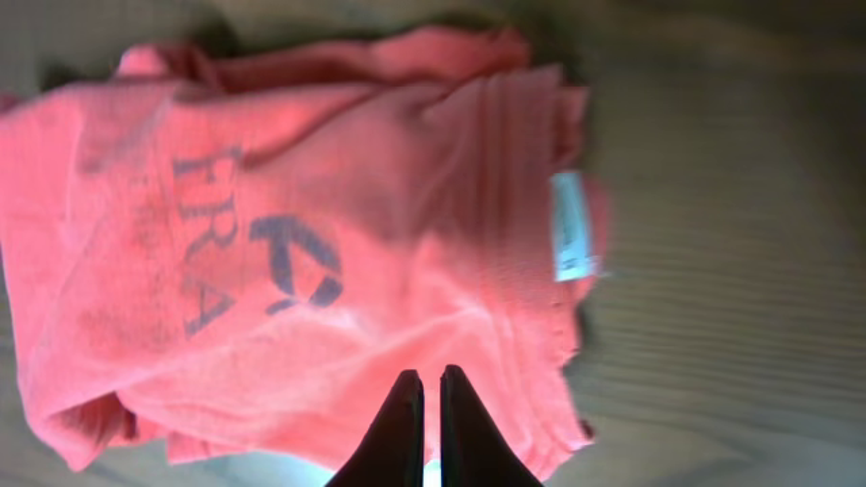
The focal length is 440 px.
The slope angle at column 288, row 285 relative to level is 8 deg.
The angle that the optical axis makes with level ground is 77 deg.
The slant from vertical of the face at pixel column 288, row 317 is 60 deg.
